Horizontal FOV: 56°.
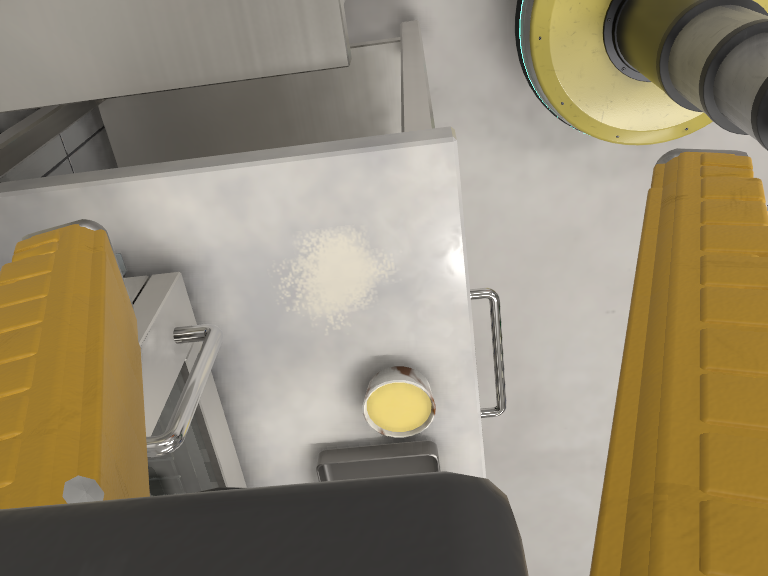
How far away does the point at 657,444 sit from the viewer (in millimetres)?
80

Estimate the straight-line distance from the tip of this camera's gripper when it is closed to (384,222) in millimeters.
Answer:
632

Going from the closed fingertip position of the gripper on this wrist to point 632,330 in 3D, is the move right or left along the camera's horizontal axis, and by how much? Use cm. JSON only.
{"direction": "right", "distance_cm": 3.6}

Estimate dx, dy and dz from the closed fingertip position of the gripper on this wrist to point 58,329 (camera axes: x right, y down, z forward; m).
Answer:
(-0.053, 0.018, -0.049)

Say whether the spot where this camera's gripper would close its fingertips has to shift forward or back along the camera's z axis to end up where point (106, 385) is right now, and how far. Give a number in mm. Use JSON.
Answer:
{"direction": "back", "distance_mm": 58}

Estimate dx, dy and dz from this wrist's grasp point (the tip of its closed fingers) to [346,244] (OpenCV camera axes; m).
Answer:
(-0.041, -0.038, 0.642)

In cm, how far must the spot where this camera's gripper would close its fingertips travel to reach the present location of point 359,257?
65.1

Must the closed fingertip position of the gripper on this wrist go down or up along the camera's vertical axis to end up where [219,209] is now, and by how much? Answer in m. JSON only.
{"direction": "up", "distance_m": 0.075}

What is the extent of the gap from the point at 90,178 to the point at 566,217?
1219 mm

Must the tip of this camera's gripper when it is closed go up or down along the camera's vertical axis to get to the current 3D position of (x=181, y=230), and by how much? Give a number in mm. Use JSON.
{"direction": "up", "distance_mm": 53}

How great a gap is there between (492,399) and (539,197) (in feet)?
1.998

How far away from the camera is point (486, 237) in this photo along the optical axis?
5.819ft

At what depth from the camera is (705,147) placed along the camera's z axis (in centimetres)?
165.2

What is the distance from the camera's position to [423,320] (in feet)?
2.820

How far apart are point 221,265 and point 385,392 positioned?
24.7 centimetres

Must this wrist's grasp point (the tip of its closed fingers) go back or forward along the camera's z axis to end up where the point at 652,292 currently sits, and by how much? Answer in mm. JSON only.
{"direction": "back", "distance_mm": 60}

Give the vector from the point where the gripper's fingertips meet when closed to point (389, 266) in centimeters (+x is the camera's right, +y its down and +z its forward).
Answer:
(0.7, -1.3, 65.5)

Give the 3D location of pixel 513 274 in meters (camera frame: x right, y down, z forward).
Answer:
(0.327, -0.034, 1.823)

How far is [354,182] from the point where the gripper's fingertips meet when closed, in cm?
61.6

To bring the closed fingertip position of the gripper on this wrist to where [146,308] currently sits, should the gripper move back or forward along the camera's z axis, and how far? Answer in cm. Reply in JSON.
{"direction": "forward", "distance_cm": 57.8}
